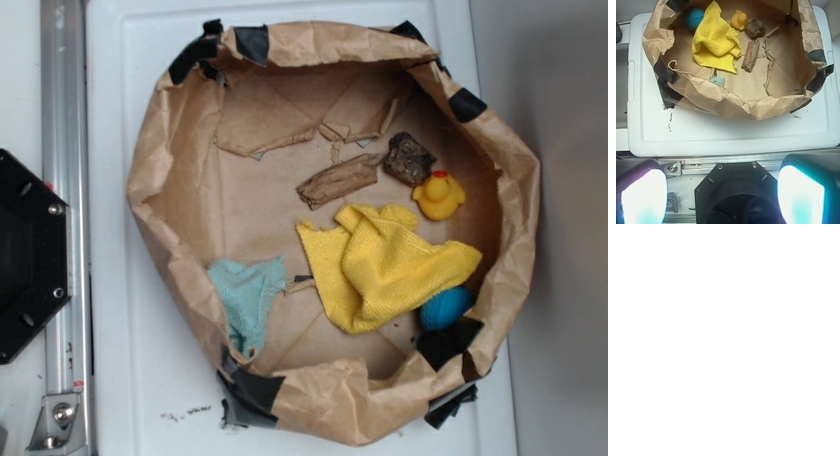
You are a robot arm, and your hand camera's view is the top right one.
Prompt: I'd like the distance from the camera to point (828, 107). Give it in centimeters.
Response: 30.0

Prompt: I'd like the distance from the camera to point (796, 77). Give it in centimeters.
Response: 29.0

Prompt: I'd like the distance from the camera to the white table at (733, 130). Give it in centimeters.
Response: 28.3

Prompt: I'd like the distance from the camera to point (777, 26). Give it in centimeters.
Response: 30.0

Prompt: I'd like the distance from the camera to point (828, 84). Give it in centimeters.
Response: 30.4

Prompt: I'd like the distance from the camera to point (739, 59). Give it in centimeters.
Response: 29.5

